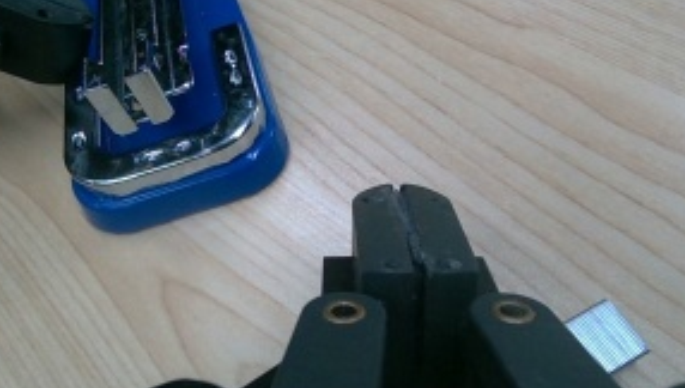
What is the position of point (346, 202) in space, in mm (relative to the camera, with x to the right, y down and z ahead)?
(1, 2, 137)

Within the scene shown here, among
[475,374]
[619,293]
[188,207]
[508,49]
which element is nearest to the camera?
[475,374]

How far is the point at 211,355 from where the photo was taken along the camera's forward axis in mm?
118

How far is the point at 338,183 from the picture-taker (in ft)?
0.460

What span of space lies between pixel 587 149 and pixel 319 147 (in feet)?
0.237

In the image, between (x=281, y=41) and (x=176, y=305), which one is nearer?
(x=176, y=305)

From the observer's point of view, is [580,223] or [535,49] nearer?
[580,223]

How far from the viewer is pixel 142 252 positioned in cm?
13.6

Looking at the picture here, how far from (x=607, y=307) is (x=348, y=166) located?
7.2cm

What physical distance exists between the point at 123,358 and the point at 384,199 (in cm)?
7.4

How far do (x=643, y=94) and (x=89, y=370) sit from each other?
0.159m

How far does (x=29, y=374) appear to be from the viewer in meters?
0.122

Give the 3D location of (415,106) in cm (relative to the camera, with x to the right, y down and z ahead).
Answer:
(2.1, -2.5, 15.1)

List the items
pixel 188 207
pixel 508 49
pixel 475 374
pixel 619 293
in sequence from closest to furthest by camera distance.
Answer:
pixel 475 374 < pixel 619 293 < pixel 188 207 < pixel 508 49

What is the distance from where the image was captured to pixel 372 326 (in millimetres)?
66

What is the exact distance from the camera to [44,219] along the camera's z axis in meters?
0.147

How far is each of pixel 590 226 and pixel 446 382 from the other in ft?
0.222

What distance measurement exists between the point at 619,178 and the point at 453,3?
81 mm

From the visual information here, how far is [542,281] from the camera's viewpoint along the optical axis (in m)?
0.117

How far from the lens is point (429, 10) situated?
17.3cm

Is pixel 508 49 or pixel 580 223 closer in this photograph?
pixel 580 223

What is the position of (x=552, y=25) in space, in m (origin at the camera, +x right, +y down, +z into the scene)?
(0.066, -0.053, 0.162)

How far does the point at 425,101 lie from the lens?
15.2 cm
